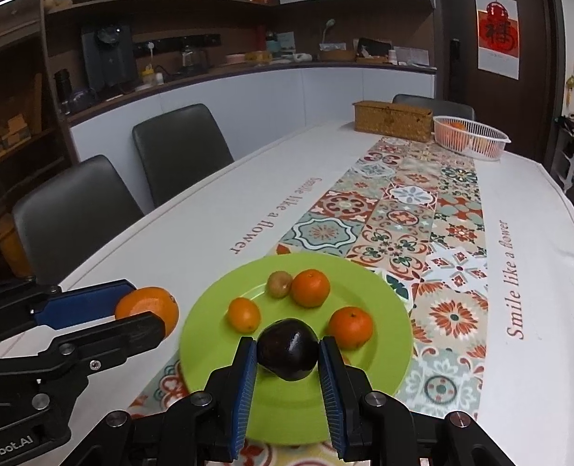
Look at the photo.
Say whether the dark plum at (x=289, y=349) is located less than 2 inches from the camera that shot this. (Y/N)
N

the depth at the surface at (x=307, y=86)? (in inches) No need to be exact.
approximately 72 inches

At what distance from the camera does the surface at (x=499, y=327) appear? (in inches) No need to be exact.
approximately 9 inches

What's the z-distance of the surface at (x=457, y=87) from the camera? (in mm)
approximately 1671 millimetres

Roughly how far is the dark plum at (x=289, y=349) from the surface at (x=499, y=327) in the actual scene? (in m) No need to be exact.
approximately 0.27 metres

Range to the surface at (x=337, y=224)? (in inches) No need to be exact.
approximately 17 inches

